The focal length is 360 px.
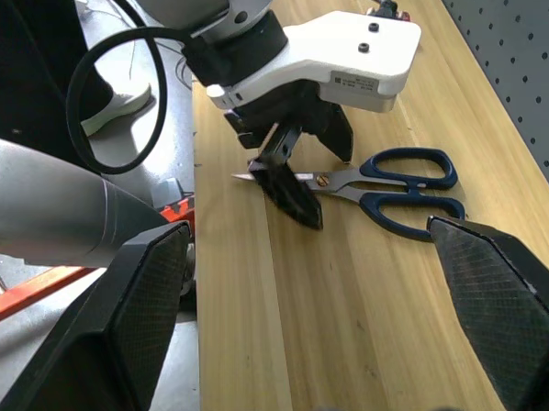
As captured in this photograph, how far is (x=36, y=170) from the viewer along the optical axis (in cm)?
30.4

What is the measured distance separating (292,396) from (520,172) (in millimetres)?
248

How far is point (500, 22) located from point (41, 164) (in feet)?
1.433

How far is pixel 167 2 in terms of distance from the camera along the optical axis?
6.52 inches

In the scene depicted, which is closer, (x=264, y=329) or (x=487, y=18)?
(x=264, y=329)

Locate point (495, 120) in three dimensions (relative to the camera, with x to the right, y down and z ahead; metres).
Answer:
(0.196, -0.075, 0.316)

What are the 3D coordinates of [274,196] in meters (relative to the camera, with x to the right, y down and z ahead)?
(0.001, -0.006, 0.255)

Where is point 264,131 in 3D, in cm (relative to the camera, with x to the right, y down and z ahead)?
(-0.6, -5.0, 24.5)

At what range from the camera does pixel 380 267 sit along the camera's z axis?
0.253 metres

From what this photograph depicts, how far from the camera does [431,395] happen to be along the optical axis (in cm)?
21.7

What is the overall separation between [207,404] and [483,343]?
0.598 ft

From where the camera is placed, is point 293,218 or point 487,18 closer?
point 293,218

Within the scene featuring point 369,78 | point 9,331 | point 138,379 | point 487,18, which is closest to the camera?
point 138,379

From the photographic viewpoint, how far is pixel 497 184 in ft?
0.931

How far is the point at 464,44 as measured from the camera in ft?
1.191

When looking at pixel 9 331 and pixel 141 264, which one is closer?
pixel 141 264

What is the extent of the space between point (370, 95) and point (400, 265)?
126 mm

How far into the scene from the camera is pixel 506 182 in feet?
0.935

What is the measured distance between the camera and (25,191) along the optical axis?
289 mm

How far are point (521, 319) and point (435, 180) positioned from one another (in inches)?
9.03

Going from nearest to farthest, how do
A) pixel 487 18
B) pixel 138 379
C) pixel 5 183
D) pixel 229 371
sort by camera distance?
1. pixel 138 379
2. pixel 229 371
3. pixel 5 183
4. pixel 487 18

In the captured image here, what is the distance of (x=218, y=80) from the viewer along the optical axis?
0.196 metres

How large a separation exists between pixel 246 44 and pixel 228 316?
166mm
